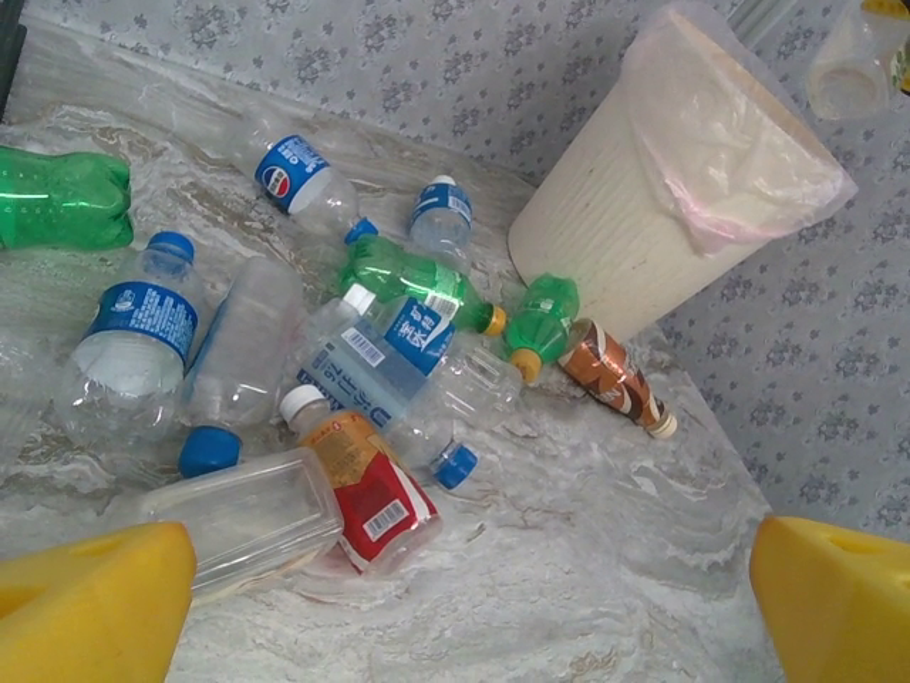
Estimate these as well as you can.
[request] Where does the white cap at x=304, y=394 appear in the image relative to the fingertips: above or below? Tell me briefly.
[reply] In the image, the white cap at x=304, y=394 is above the fingertips.
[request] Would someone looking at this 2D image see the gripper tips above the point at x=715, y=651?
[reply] Yes.
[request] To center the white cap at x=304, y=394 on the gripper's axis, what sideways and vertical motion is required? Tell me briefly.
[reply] Move the gripper 11.1 cm left and 12.3 cm down.
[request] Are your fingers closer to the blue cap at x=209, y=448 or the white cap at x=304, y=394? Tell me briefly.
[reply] It's the blue cap that's closer.
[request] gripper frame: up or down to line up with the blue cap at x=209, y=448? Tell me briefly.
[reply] Go down.
